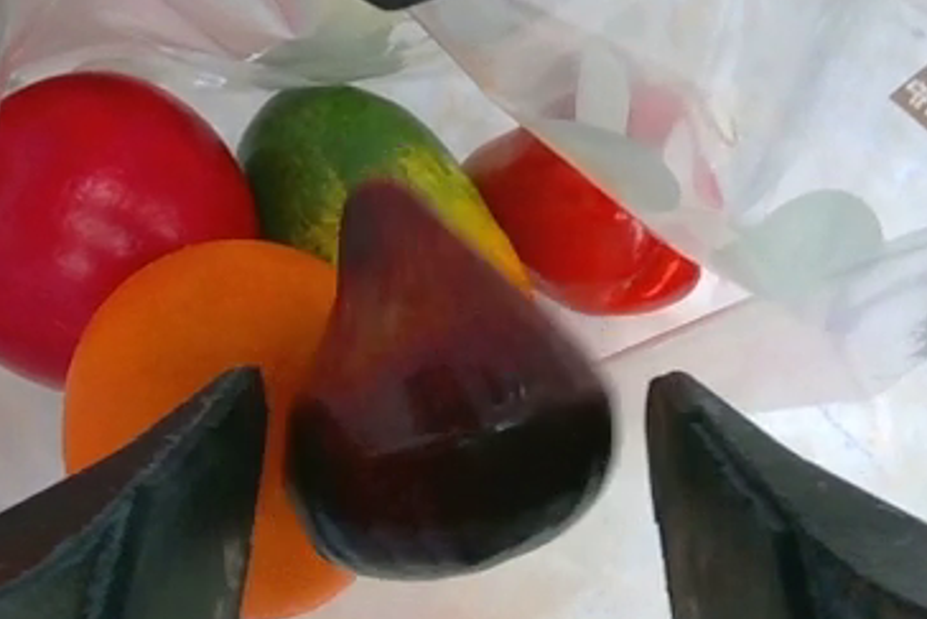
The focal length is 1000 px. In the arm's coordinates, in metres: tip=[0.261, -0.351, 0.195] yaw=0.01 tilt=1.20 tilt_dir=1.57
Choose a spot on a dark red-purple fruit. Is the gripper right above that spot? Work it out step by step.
Dark red-purple fruit: pixel (452, 424)
Spot straight below the gripper: (457, 399)
Gap right in the picture ≈ -0.002 m
Gap up in the picture ≈ -0.010 m
Picture right, in the arm's axes = (cos(yaw), sin(yaw)) = (cos(0.01), sin(0.01)) = (1.000, 0.010)
Picture up, in the arm's axes = (-sin(yaw), cos(yaw)) = (-0.010, 1.000)
Move = gap right × picture right + gap up × picture up = -0.002 × (1.000, 0.010) + (-0.010) × (-0.010, 1.000) = (-0.002, -0.010) m
Target = tip + move = (0.261, -0.351) + (-0.002, -0.010) = (0.259, -0.361) m
Length of the move = √((-0.002)² + (-0.010)²) = 0.010 m
Lined up (within 0.02 m)? 0.010 < 0.02, so yes
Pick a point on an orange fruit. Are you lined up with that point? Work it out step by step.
Orange fruit: pixel (220, 306)
Spot straight below the gripper: (457, 399)
Gap right in the picture ≈ -0.043 m
Gap up in the picture ≈ 0.021 m
Picture right, in the arm's axes = (cos(yaw), sin(yaw)) = (cos(0.01), sin(0.01)) = (1.000, 0.010)
Picture up, in the arm's axes = (-sin(yaw), cos(yaw)) = (-0.010, 1.000)
Move = gap right × picture right + gap up × picture up = -0.043 × (1.000, 0.010) + 0.021 × (-0.010, 1.000) = (-0.043, 0.021) m
Target = tip + move = (0.261, -0.351) + (-0.043, 0.021) = (0.218, -0.330) m
Length of the move = √((-0.043)² + 0.021²) = 0.048 m
Lined up (within 0.02 m)? 0.048 ≥ 0.02, so no
